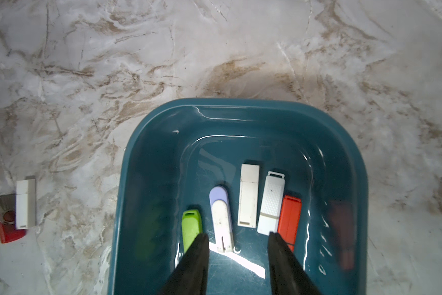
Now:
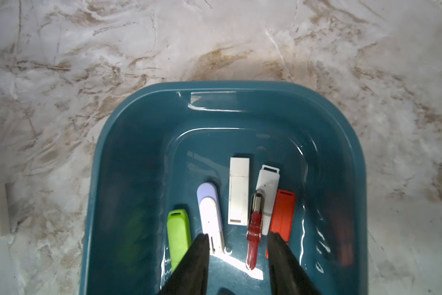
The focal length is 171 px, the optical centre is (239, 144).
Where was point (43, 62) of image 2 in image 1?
[68, 67]
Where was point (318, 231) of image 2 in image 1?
[322, 236]
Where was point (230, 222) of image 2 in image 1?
[239, 223]
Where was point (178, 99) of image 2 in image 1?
[196, 112]
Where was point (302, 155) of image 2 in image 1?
[308, 163]
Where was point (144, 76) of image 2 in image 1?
[161, 83]
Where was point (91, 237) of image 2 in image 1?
[119, 232]
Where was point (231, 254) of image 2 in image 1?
[239, 253]
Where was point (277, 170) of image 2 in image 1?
[282, 175]
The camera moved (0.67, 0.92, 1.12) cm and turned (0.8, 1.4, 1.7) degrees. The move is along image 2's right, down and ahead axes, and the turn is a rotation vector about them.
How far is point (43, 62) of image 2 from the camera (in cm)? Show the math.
In image 1: (68, 67)
Lens distortion: small, but non-square pixels can throw off triangulation
Depth ≈ 20.4 cm
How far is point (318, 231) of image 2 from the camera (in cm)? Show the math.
In image 1: (322, 236)
Lens distortion: small, but non-square pixels can throw off triangulation
Depth ≈ 13.6 cm
